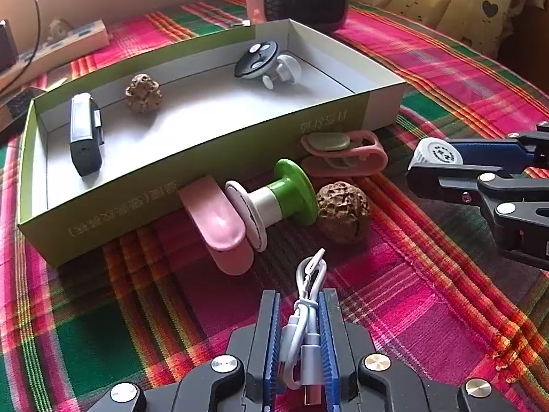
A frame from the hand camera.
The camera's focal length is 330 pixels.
If this photo were rotated 90 degrees counterclockwise, would the pink clip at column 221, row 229 be below or above the walnut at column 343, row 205?

below

With the camera looking straight north, which compass direction, east or west, leads from the walnut toward the pink clip?

west

